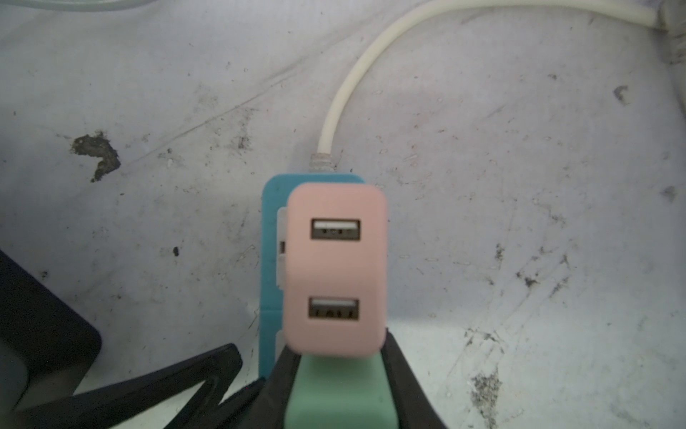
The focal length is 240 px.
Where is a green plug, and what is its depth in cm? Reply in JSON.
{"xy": [336, 394], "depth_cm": 5.9}
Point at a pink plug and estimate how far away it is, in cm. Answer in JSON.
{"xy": [334, 267], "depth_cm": 5.9}
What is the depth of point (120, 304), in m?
0.139
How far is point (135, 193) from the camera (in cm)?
14.2
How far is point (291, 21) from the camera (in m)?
0.143
